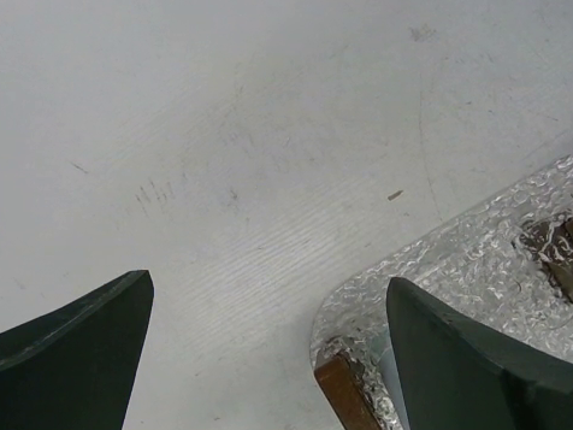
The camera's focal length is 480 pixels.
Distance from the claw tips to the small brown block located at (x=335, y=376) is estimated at fifteen centimetres.
